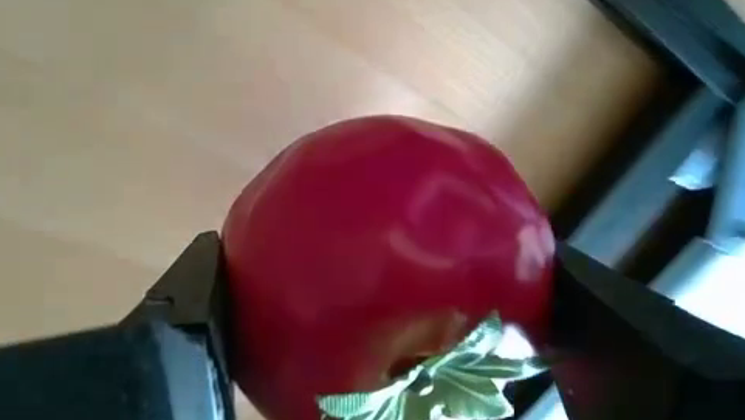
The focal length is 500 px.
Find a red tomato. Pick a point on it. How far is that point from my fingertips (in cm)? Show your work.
Where the fingertips would meet: pixel (413, 272), depth ≈ 10.9 cm
Red tomato: pixel (391, 242), depth ≈ 7.5 cm
Ahead = object depth - fingertip depth = 7.5 - 10.9 = -3.4 cm
Right of the fingertips ≈ -0.7 cm
Down from the fingertips ≈ -1.0 cm
Straight-line distance = sqrt(ahead^2 + right^2 + down^2) = sqrt((-3.4)^2 + (-0.7)^2 + (-1.0)^2) = 3.6 cm
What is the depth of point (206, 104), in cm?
15.3
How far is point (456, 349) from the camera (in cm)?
7.7
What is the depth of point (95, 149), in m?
0.151
